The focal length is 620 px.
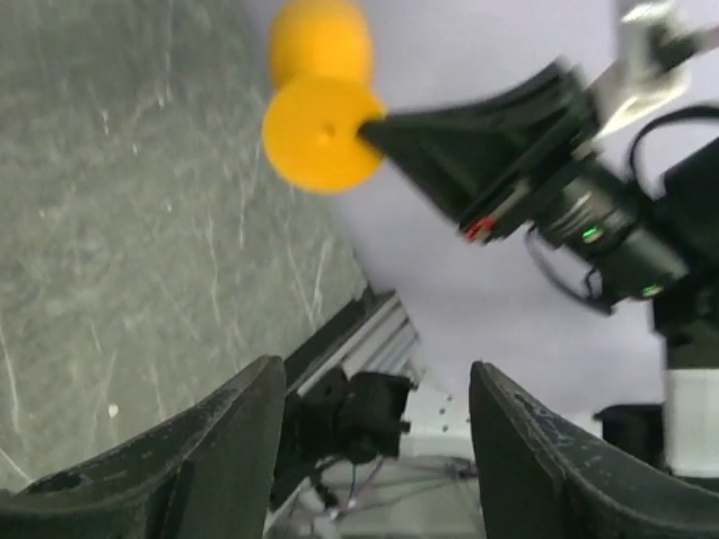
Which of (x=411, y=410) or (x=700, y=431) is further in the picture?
(x=411, y=410)

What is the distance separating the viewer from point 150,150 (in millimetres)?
652

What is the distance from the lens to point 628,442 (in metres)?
0.568

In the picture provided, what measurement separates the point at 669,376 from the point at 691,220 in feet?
0.498

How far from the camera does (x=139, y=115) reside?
2.138 feet

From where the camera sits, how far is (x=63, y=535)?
0.057m

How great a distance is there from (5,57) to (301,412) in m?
0.450

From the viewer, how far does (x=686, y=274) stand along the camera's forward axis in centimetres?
36.9

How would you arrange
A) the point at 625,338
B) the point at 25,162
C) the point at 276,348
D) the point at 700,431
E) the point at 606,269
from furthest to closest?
the point at 625,338
the point at 276,348
the point at 25,162
the point at 700,431
the point at 606,269

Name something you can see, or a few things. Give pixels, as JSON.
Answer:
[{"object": "orange wine glass", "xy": [321, 99]}]

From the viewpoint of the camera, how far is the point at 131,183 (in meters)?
0.621

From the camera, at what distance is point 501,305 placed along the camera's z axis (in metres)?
0.862

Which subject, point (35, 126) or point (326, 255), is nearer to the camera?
point (35, 126)

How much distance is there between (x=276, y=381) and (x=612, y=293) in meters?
0.308

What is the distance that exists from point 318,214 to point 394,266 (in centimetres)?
14.5

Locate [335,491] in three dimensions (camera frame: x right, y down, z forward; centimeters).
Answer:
(-3.1, 30.0, 82.3)

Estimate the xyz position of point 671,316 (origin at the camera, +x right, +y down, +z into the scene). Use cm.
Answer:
(19.7, 3.0, 38.1)

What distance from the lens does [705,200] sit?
32.7cm
